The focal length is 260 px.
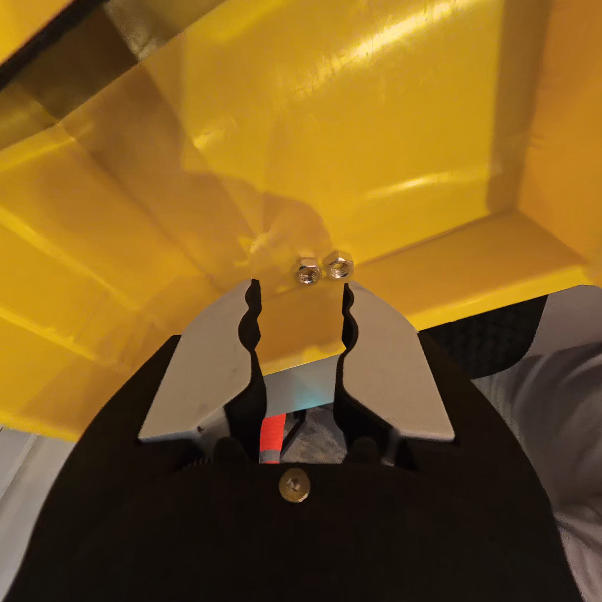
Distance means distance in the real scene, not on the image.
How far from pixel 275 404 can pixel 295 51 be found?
12.52 inches

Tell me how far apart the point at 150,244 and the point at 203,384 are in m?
0.09

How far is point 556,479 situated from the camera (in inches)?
12.83

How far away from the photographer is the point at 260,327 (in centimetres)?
17.8

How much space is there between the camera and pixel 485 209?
0.15 metres

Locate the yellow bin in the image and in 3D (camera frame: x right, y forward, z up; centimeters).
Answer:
[397,123], at (4.2, 11.6, 7.8)

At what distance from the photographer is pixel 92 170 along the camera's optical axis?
11.6cm

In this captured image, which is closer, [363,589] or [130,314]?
[363,589]

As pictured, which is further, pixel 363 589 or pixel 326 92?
pixel 326 92

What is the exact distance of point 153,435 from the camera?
6.2cm

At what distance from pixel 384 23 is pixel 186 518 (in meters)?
0.15

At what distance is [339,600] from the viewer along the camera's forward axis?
3.8 cm

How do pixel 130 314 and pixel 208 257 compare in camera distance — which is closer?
pixel 130 314

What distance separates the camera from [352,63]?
0.10 meters

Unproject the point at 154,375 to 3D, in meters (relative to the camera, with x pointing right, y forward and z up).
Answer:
(-0.043, 0.077, -0.022)

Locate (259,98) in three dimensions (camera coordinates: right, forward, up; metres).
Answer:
(-0.017, 0.106, 0.081)

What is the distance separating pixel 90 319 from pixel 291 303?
10.8 centimetres

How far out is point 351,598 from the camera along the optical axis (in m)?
0.04
